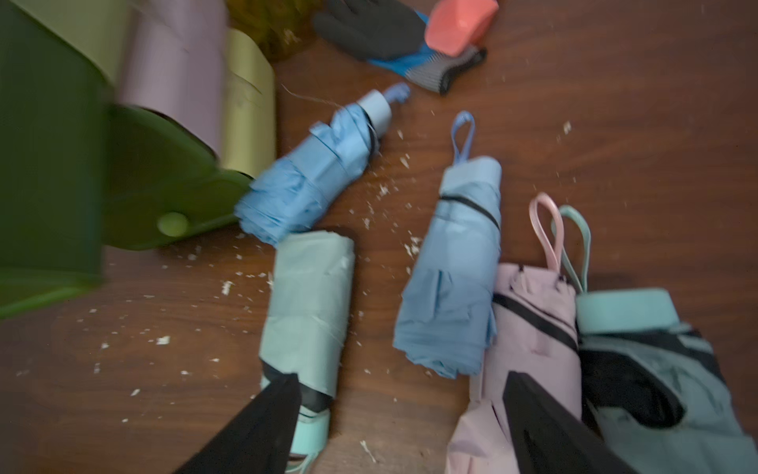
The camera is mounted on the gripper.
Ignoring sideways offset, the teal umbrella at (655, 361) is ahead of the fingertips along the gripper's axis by 4 centimeters.
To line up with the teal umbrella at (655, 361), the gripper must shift right.
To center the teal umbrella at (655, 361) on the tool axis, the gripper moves 15 centimeters to the right and 4 centimeters down.
